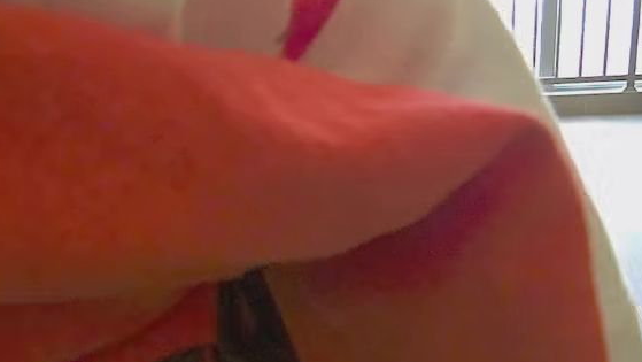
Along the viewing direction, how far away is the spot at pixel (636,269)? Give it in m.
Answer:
~1.53 m
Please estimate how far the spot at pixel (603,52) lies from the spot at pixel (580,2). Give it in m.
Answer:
~0.31 m
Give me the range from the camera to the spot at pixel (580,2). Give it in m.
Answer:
~3.52 m
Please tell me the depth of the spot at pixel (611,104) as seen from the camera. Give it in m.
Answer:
~3.44 m
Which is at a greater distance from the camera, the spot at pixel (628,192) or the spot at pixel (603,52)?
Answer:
the spot at pixel (603,52)
